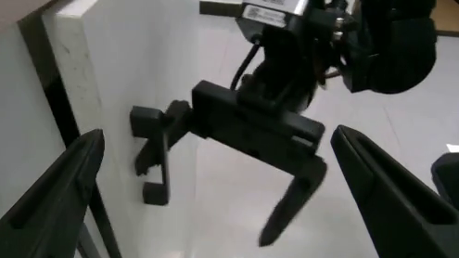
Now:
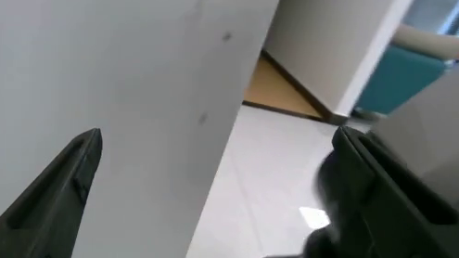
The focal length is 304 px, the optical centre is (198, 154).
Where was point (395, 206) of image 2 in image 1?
on the gripper
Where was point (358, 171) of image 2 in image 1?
on the gripper
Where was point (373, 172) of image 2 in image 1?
on the gripper
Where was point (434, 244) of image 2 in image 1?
on the gripper
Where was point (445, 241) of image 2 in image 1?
on the gripper
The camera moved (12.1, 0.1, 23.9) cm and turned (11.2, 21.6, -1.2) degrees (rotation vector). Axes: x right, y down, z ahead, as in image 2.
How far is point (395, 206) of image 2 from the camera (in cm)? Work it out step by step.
Match in image 1: it moves with the camera, so can't triangulate
Depth ≈ 8.7 cm
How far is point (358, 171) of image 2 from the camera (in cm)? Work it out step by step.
Match in image 1: it moves with the camera, so can't triangulate
Depth ≈ 10.5 cm
